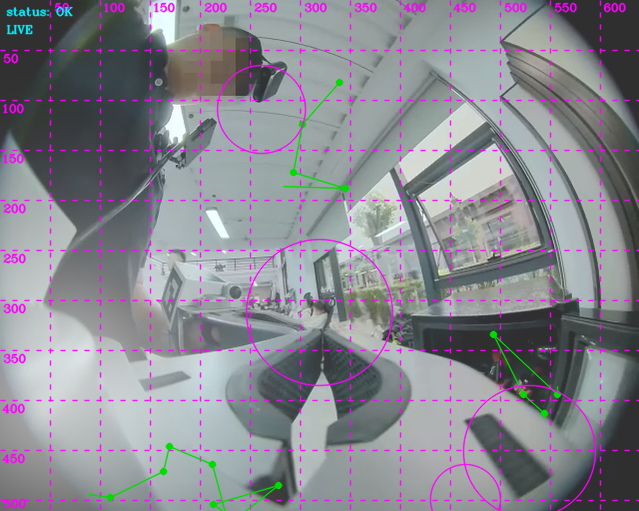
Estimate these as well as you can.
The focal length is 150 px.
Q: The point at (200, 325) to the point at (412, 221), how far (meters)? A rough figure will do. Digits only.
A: 1.4
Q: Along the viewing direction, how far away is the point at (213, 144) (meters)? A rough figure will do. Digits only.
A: 1.2
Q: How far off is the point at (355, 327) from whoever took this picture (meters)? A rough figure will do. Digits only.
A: 2.1
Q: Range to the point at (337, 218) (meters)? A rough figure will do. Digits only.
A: 2.2
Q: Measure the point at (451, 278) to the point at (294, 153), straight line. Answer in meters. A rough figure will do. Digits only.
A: 2.1
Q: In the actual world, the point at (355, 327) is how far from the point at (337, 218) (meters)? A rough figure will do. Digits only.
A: 1.7
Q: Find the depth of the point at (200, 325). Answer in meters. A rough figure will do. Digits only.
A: 0.1
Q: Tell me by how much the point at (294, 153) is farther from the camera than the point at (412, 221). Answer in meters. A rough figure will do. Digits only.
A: 0.5
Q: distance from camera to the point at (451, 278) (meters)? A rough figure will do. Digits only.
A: 0.9
